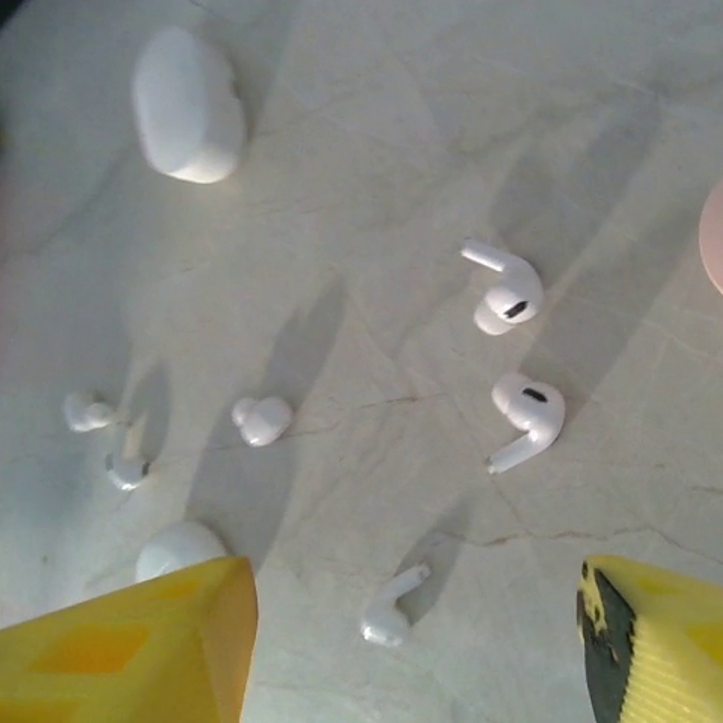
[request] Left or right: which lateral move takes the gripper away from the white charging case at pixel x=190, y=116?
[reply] right
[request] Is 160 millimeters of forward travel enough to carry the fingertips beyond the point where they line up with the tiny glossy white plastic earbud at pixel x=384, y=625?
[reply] yes
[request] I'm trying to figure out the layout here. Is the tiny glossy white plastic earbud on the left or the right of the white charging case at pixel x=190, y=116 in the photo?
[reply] right
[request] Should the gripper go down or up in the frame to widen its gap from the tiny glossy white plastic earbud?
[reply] up
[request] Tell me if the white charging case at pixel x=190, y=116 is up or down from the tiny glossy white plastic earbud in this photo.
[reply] up
